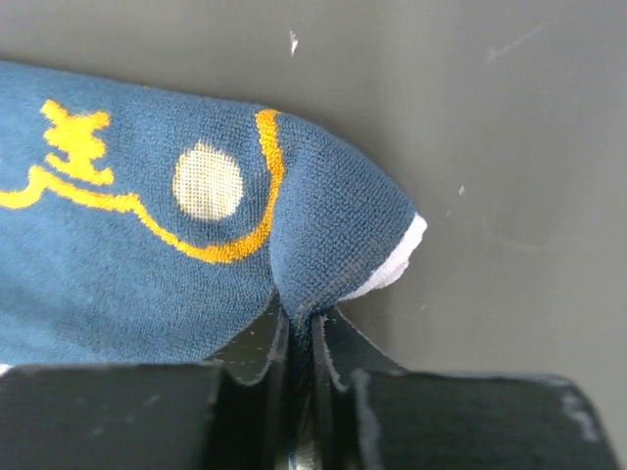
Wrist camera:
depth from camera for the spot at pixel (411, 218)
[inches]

Around 4.7 inches.

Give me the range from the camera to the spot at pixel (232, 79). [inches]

Around 5.6 inches.

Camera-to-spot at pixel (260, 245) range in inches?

Around 5.3 inches.

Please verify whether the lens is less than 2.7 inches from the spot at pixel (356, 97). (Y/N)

N.

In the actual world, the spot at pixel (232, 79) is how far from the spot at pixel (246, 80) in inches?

Around 0.2 inches.

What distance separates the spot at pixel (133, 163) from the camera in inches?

Around 5.2 inches.

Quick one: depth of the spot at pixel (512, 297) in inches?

Around 5.3 inches.

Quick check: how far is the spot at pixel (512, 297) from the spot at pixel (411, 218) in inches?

Around 2.0 inches.

